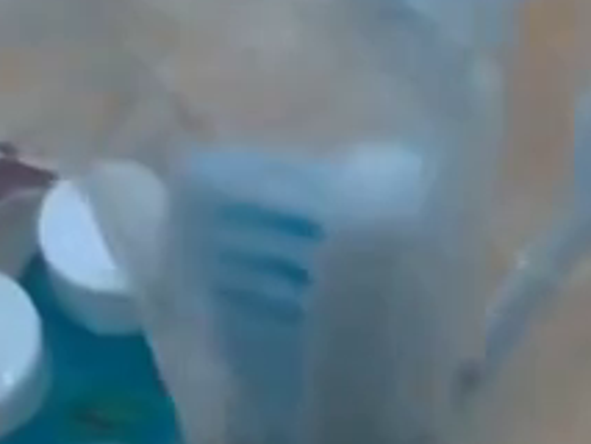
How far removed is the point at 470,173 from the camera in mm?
262

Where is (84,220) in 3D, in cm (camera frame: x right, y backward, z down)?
(-3.2, -13.5, 0.0)

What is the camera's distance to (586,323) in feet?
0.818

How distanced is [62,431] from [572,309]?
163mm

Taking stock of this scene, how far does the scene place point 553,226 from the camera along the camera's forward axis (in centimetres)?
26.1

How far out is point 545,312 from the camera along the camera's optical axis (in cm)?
24.8

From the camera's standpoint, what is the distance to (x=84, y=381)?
0.134 meters

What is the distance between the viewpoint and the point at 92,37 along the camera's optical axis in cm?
26.4

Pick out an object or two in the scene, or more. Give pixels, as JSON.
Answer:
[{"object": "wrapped toothbrush", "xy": [301, 381]}]

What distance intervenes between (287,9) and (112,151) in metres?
0.071

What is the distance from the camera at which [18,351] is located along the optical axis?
0.124 meters

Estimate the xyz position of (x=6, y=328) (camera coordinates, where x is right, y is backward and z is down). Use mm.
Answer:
(-41, -125, 15)

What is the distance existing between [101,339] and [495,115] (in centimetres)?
17.1

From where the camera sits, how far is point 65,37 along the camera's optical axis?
26.3 centimetres
